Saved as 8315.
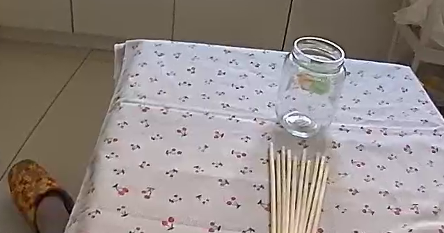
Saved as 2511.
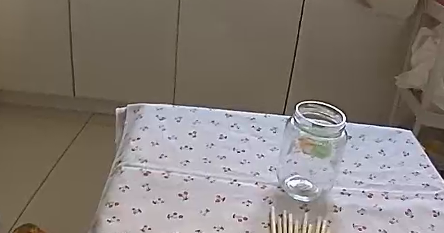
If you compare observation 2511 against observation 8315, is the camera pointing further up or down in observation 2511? Up.
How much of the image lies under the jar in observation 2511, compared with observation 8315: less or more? Less.
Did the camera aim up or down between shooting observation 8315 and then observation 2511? Up.
